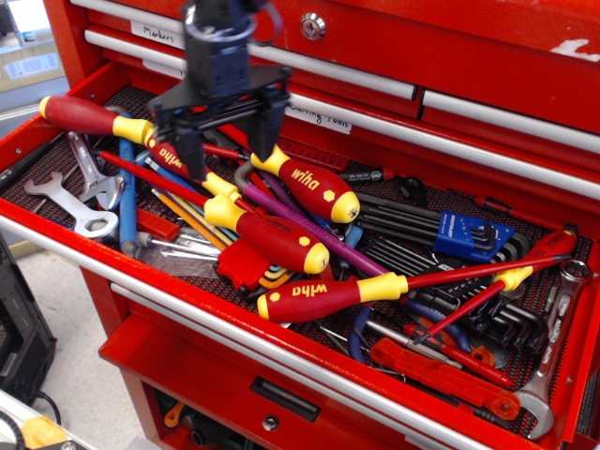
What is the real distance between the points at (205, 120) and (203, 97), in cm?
2.0
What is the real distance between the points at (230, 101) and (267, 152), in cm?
6.3
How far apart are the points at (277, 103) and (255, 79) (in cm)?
2.2
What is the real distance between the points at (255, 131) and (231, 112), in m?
0.04
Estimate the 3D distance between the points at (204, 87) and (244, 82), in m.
0.03
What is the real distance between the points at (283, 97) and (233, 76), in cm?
4.7
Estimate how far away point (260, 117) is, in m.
0.41
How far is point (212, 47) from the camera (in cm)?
33.0
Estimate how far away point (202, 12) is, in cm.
32.6
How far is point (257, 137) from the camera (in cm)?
42.6
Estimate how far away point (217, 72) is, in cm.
35.0
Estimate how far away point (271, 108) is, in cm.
39.0
